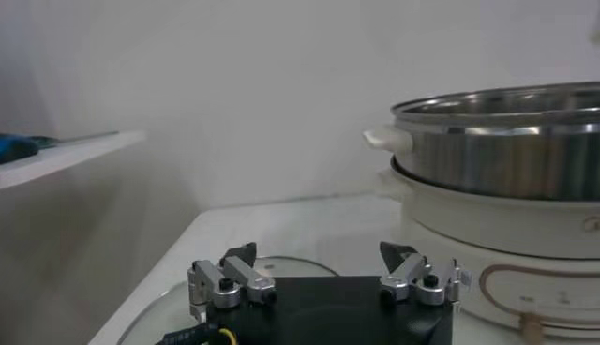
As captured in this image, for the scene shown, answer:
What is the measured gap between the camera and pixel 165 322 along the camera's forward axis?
0.379 m

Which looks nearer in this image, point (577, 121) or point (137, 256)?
point (577, 121)

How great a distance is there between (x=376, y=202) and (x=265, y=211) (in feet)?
0.799

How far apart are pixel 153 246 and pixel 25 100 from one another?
1.410 ft

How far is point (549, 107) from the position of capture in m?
0.430

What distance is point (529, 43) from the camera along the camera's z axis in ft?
2.064

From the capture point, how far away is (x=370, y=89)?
25.90 inches

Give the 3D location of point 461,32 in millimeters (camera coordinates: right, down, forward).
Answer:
(324, -292, 623)

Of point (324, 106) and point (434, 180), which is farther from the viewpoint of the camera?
point (324, 106)

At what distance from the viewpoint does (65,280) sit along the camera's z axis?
807mm

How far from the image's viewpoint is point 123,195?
0.737 metres

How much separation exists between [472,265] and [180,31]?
66.2 cm

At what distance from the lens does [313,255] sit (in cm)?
49.1

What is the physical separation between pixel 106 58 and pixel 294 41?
40.4 cm

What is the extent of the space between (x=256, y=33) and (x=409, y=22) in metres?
0.312

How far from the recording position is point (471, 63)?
0.640m

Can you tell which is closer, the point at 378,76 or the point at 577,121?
the point at 577,121

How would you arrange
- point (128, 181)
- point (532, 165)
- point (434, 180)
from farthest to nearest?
point (128, 181) → point (434, 180) → point (532, 165)

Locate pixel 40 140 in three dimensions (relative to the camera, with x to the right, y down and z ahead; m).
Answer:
(-0.461, -0.062, 0.536)

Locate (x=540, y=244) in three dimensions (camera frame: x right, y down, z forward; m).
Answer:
(0.203, 0.059, 0.261)

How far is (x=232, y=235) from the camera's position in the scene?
586 mm

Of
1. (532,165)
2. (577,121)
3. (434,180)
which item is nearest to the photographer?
(577,121)

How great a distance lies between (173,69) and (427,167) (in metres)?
0.571
